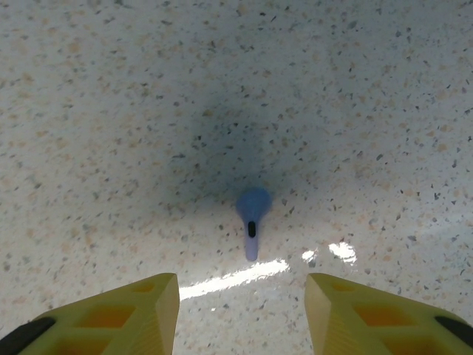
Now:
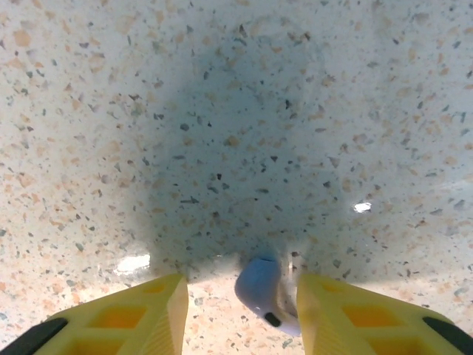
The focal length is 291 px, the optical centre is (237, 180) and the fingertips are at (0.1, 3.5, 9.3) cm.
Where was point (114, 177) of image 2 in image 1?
[126, 140]
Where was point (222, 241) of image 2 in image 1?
[201, 186]
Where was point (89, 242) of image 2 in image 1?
[104, 191]
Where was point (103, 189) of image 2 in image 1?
[117, 149]
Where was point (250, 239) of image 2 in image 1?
[222, 184]
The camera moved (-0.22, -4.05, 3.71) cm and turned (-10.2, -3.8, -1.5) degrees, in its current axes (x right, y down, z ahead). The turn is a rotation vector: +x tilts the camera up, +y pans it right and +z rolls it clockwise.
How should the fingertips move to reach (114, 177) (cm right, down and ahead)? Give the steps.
Same point in image 1: (126, 140)
Lens distortion: small
Without the rotation = (126, 140) rotated by (10.2, 3.8, 1.5) degrees = (145, 84)
Shift in y = 84 - 177 = -93 px
Pixels from centre = 84 - 180 = -96 px
Depth = (focal length * move down - pixels from centre * move ahead) / shift = (291 * (-4.05) - (-96) * 3.71) / (-93) = (-1178.55 - (-356.16)) / (-93) = -822.39 / (-93) = 8.8 cm
Right of the camera = (x - centre x) * depth / focal length = (114 - 237) * 8.8 / 291 = -3.7 cm
Down from the camera = (y - centre y) * depth / focal length = (177 - 180) * 8.8 / 291 = -0.1 cm
From the fingertips = (right, down, depth) - fingertips = (-3.7, -0.1, 8.8) - (0.1, 3.5, 9.3) = (-3.8, -3.6, -0.5) cm
Would the fingertips close on that exact spot? no
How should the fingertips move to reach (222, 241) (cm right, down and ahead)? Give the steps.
Same point in image 1: (201, 186)
Lens distortion: small
Without the rotation = (201, 186) rotated by (10.2, 3.8, 1.5) degrees = (221, 133)
Shift in y = 133 - 241 = -108 px
Pixels from centre = 133 - 180 = -47 px
Depth = (focal length * move down - pixels from centre * move ahead) / shift = (291 * (-4.05) - (-47) * 3.71) / (-108) = (-1178.55 - (-174.37)) / (-108) = -1004.18 / (-108) = 9.3 cm
Right of the camera = (x - centre x) * depth / focal length = (222 - 237) * 9.3 / 291 = -0.5 cm
Down from the camera = (y - centre y) * depth / focal length = (241 - 180) * 9.3 / 291 = 1.9 cm
From the fingertips = (right, down, depth) - fingertips = (-0.5, 1.9, 9.3) - (0.1, 3.5, 9.3) = (-0.6, -1.6, 0.0) cm
Would the fingertips close on that exact spot? maybe
